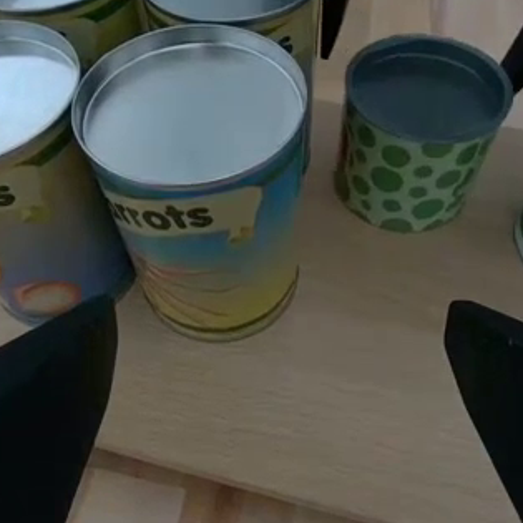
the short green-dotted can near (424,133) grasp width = 2.3 inches
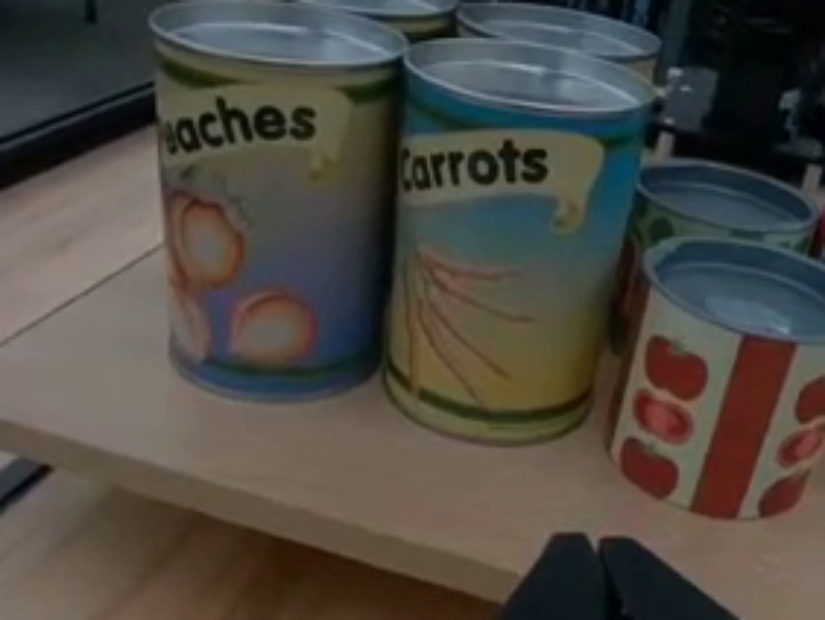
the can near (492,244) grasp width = 2.4 inches
